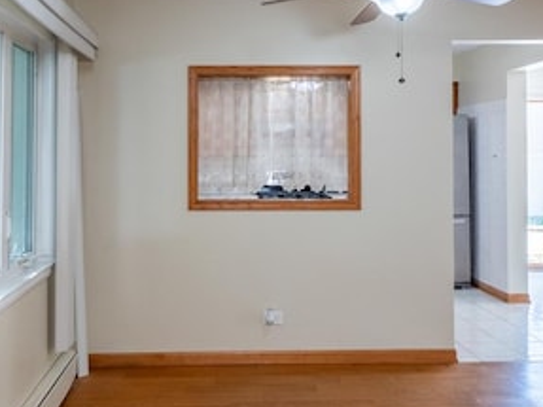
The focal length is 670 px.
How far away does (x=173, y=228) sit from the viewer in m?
4.56

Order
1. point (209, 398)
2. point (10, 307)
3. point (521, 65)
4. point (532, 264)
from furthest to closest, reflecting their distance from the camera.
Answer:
1. point (532, 264)
2. point (521, 65)
3. point (209, 398)
4. point (10, 307)

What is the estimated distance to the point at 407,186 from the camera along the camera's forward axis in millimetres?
4530

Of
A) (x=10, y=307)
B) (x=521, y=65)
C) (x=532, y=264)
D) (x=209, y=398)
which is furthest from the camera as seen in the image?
(x=532, y=264)

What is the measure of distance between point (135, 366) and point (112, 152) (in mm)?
1449

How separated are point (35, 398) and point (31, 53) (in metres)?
1.89

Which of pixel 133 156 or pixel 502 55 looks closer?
pixel 133 156

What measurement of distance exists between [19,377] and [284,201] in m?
2.01

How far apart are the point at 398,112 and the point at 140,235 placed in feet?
6.36

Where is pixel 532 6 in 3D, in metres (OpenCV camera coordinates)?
(1.79, -1.34, 4.48)

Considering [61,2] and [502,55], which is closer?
[61,2]

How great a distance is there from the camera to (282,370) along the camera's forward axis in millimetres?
4390

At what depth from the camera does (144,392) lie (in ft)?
13.1

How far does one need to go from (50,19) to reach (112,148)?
1.39 metres

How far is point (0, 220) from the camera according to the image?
3387 millimetres

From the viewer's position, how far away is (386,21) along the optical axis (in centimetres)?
452

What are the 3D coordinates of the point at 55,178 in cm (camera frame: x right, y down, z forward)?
(-125, -14, 397)

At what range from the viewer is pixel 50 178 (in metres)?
4.00

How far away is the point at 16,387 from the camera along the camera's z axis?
3.22 m

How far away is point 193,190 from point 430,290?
1758mm

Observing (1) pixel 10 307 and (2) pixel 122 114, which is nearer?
(1) pixel 10 307

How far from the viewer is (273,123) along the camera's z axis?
4.63 m

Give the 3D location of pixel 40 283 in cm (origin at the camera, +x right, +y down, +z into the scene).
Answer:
(-127, 44, 376)
